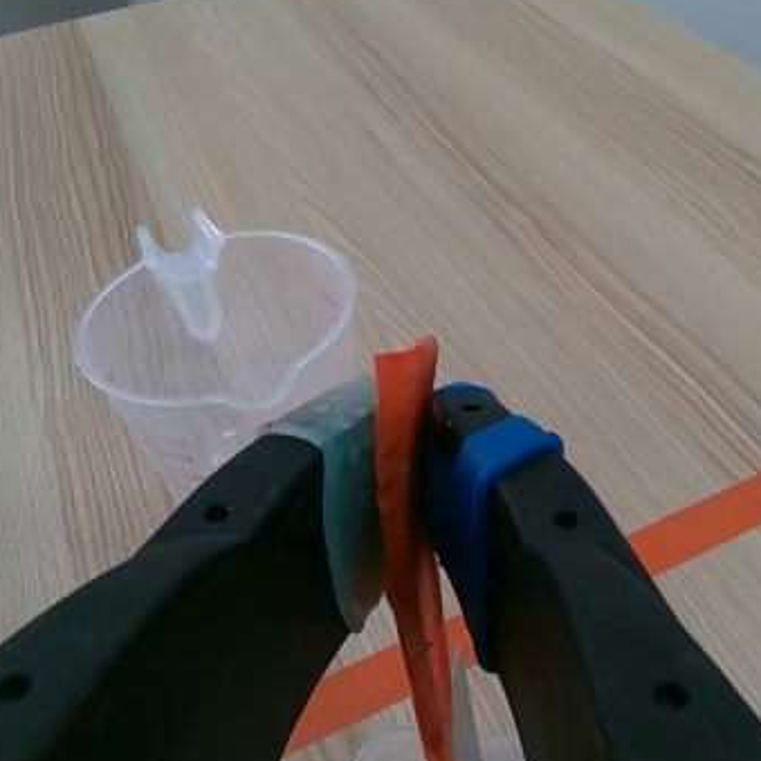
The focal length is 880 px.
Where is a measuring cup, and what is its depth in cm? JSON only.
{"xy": [221, 333], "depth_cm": 33.3}
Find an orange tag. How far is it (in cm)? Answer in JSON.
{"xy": [405, 371], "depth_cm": 11.5}
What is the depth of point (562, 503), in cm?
9.2
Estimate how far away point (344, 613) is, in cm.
11.1
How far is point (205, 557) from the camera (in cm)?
8.1
